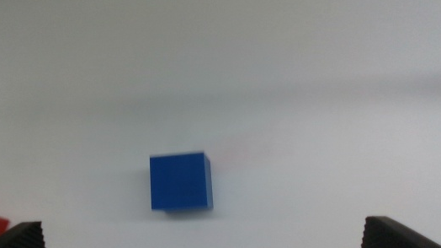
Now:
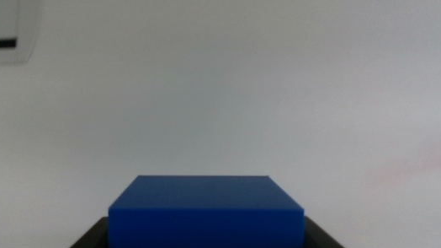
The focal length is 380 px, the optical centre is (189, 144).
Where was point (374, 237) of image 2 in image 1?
[149, 214]
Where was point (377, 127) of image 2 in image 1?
[159, 125]
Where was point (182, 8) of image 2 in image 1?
[19, 27]
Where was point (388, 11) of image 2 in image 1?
[178, 33]
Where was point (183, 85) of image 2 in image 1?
[14, 88]
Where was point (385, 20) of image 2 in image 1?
[175, 41]
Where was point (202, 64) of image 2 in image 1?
[31, 72]
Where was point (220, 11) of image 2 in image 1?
[49, 30]
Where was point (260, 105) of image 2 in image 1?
[73, 106]
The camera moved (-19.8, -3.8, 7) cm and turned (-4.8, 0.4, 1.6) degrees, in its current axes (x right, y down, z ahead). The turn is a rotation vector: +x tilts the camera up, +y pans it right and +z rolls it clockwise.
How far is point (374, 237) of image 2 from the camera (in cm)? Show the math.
Match in image 1: (149, 214)
Lens distortion: small
Without the rotation = (149, 214) rotated by (4.8, -0.4, -1.6) degrees = (148, 183)
Disparity in x = 148 − 374 = -226 px
Pixels from centre = 148 − 189 = -41 px
Depth = (focal length × move right − pixels from centre × move ahead) / disparity = (380 × (-19.8) − (-41) × 7) / (-226) = (-7524 − (-287)) / (-226) = -7237 / (-226) = 32.0 cm
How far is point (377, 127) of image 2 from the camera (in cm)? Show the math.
Match in image 1: (159, 125)
Lens distortion: small
Without the rotation = (159, 125) rotated by (4.8, -0.4, -1.6) degrees = (155, 94)
Disparity in x = 155 − 377 = -222 px
Pixels from centre = 155 − 189 = -34 px
Depth = (focal length × move right − pixels from centre × move ahead) / disparity = (380 × (-19.8) − (-34) × 7) / (-222) = (-7524 − (-238)) / (-222) = -7286 / (-222) = 32.8 cm
